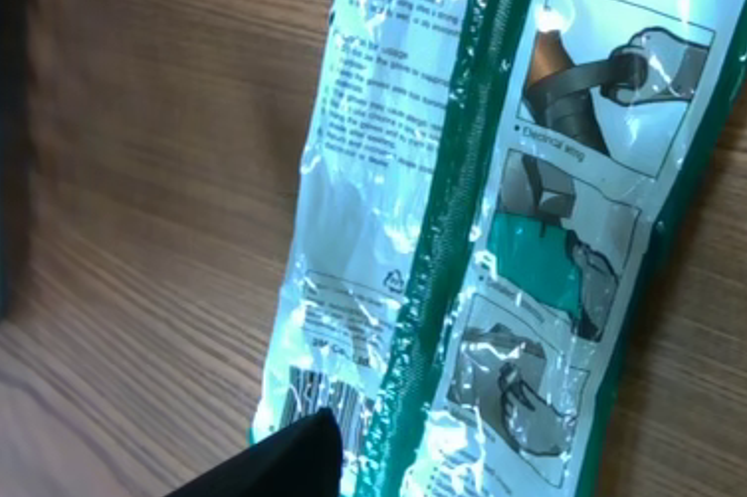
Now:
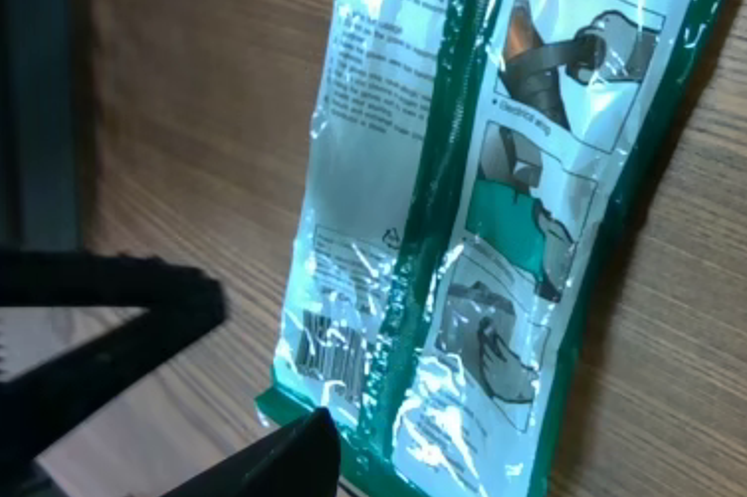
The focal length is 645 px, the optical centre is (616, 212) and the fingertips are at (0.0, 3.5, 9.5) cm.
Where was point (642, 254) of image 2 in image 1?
[685, 286]
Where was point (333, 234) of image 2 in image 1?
[327, 280]
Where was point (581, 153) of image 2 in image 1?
[623, 178]
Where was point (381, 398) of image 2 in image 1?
[383, 460]
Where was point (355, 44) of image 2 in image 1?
[354, 71]
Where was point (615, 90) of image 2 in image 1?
[660, 110]
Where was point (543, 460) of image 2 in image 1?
out of view
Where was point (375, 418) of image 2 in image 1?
[376, 483]
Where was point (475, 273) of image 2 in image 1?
[494, 315]
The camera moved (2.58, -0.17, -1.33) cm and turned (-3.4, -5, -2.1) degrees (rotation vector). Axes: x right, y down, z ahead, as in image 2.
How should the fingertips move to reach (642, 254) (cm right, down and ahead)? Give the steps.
In image 1: (685, 286)
Lens distortion: small
With the camera's turn undone = (685, 286) rotated by (3.4, 5, 2.1) degrees = (740, 252)
Shift in x = 740 - 642 = 98 px
Pixels from centre = 740 - 616 = 124 px
Depth = (focal length * move right - pixels from centre * move ahead) / shift = (645 * 2.58 - 124 * (-1.33)) / 98 = (1664.1 - (-164.92)) / 98 = 1829.02 / 98 = 18.7 cm
Right of the camera = (x - centre x) * depth / focal length = (642 - 616) * 18.7 / 645 = 0.8 cm
Down from the camera = (y - centre y) * depth / focal length = (254 - 212) * 18.7 / 645 = 1.2 cm
From the fingertips = (right, down, depth) - fingertips = (0.8, 1.2, 18.7) - (0.0, 3.5, 9.5) = (0.8, -2.3, 9.2) cm
Between the fingers? no
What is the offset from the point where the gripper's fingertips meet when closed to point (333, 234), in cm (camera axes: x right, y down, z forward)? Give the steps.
In image 1: (327, 280)
Lens distortion: small
With the camera's turn undone = (327, 280) rotated by (3.4, 5, 2.1) degrees = (392, 231)
Shift in x = 392 - 333 = 59 px
Pixels from centre = 392 - 616 = -224 px
Depth = (focal length * move right - pixels from centre * move ahead) / shift = (645 * 2.58 - (-224) * (-1.33)) / 59 = (1664.1 - 297.92) / 59 = 1366.18 / 59 = 23.2 cm
Right of the camera = (x - centre x) * depth / focal length = (333 - 616) * 23.2 / 645 = -10.2 cm
Down from the camera = (y - centre y) * depth / focal length = (234 - 212) * 23.2 / 645 = 0.8 cm
From the fingertips = (right, down, depth) - fingertips = (-10.2, 0.8, 23.2) - (0.0, 3.5, 9.5) = (-10.2, -2.7, 13.7) cm
Between the fingers? no
